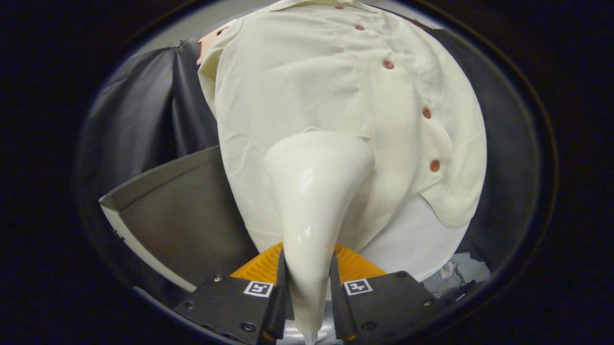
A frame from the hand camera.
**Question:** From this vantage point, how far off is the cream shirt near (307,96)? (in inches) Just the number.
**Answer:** 6.7

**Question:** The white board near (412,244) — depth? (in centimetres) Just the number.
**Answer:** 20.1

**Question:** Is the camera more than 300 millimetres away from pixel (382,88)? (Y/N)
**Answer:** N

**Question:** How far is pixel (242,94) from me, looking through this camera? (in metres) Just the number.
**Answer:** 0.182

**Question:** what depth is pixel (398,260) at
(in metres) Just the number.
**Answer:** 0.195

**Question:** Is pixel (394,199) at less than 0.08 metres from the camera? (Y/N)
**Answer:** N

